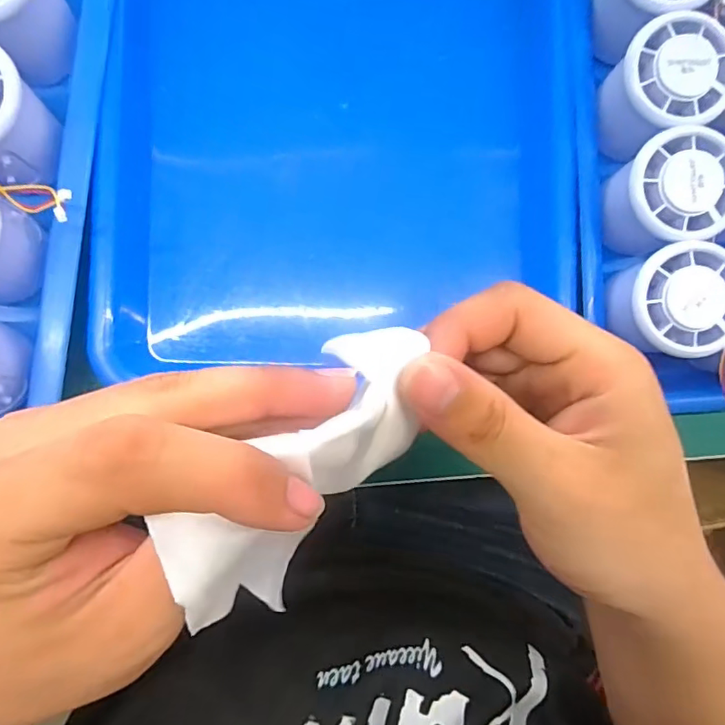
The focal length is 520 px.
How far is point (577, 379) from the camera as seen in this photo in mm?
168

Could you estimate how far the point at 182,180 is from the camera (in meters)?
0.292

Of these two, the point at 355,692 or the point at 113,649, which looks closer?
the point at 113,649

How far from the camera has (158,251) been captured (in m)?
0.283

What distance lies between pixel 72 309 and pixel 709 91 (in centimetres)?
33.0

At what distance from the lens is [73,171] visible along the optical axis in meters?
0.252

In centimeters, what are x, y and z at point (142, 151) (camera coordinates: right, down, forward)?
(-11.6, -11.0, 27.5)

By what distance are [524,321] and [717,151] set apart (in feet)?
0.571

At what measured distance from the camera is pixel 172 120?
0.289 m

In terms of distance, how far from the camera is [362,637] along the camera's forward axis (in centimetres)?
29.4

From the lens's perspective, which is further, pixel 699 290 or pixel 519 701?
pixel 519 701

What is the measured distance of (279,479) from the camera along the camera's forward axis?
0.396 ft

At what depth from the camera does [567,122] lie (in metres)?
0.284

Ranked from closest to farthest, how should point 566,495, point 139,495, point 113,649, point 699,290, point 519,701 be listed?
point 139,495 → point 113,649 → point 566,495 → point 699,290 → point 519,701

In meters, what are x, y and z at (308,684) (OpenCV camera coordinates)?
(-0.029, 0.174, 0.275)

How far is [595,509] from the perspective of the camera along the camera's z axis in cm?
15.3

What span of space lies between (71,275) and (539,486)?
0.754 ft

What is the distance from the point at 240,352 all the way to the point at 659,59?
0.259 meters

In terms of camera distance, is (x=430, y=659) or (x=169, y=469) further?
(x=430, y=659)

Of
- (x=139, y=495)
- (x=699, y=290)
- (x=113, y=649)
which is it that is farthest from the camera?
(x=699, y=290)

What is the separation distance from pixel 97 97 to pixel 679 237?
294 mm

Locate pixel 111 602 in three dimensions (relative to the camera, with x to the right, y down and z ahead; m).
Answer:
(-0.064, 0.061, 0.131)

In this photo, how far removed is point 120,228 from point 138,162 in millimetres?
38
